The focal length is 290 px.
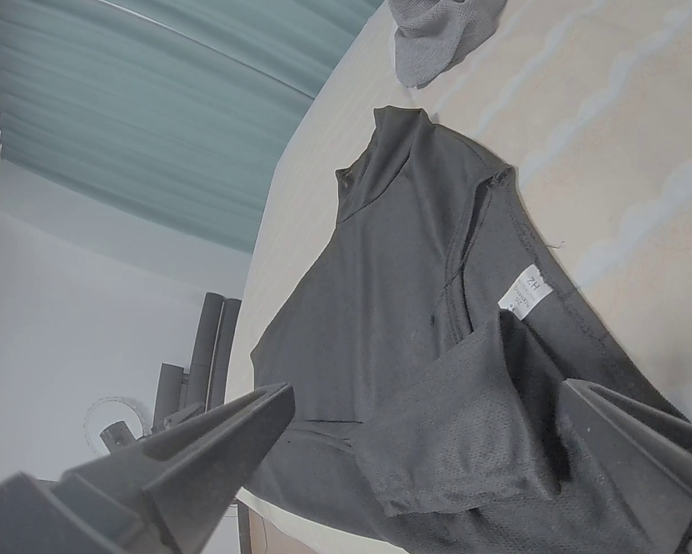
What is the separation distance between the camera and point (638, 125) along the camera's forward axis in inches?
3.45

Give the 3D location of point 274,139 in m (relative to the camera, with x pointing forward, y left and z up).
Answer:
(1.757, 0.482, 0.846)

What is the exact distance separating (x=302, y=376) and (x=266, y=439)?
0.986ft

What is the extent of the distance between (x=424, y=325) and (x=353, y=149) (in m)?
0.356

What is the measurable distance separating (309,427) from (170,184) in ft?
7.713

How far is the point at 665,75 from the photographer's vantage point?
0.231 ft

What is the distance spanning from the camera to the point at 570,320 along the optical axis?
0.361 feet

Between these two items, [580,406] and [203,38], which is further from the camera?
[203,38]

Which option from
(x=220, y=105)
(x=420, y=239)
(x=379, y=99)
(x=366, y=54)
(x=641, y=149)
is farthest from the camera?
(x=220, y=105)

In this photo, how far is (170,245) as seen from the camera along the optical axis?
2.436 metres

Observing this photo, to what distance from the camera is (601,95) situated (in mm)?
107

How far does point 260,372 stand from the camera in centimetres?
56.7

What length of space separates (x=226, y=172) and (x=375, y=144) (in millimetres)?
1969

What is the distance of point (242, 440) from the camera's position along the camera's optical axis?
0.075m

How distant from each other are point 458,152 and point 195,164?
2.196m

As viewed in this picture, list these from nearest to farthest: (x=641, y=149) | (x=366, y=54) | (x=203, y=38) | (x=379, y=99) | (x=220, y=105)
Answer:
1. (x=641, y=149)
2. (x=379, y=99)
3. (x=366, y=54)
4. (x=203, y=38)
5. (x=220, y=105)

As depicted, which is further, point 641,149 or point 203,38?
point 203,38

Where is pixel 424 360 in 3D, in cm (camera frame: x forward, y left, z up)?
(19.1, -5.1, -5.7)

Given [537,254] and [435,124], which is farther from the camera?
[435,124]

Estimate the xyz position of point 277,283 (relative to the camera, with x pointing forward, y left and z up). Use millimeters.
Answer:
(656, 151, -15)

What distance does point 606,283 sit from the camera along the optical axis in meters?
0.100

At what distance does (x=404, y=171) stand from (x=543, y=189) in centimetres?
15.6

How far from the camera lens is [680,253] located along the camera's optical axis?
0.228 feet
